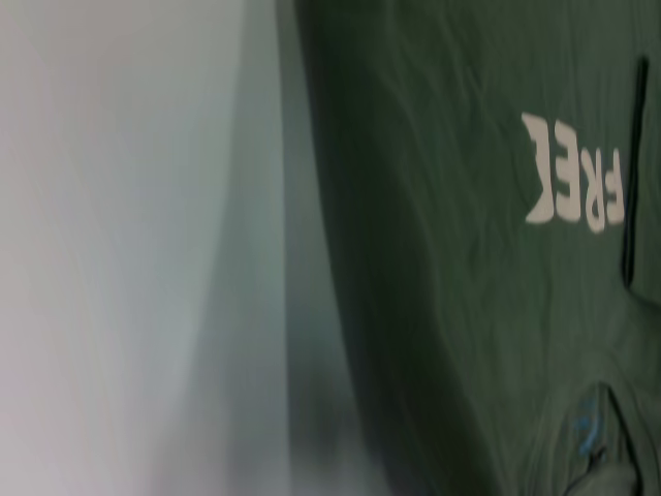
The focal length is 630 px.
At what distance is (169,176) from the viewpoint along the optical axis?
0.166 m

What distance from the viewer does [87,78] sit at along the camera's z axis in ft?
0.493

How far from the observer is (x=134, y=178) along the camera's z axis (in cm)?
15.9

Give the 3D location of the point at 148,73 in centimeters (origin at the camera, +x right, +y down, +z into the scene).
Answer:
(-4.5, -4.5, 16.3)

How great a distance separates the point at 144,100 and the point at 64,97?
2.1cm

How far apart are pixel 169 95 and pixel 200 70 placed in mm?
14

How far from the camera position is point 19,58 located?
5.45 inches

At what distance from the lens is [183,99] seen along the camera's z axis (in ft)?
0.558

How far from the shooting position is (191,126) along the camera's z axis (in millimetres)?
172

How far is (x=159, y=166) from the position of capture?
0.164 meters

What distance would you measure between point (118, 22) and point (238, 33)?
0.127ft

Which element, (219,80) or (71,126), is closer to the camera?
(71,126)

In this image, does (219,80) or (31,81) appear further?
(219,80)

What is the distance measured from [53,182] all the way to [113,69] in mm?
33

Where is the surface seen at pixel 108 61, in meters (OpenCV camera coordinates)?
(-0.052, -0.046, 0.155)

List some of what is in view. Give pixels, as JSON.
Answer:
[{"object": "shirt", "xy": [465, 311]}]

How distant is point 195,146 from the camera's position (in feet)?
0.567
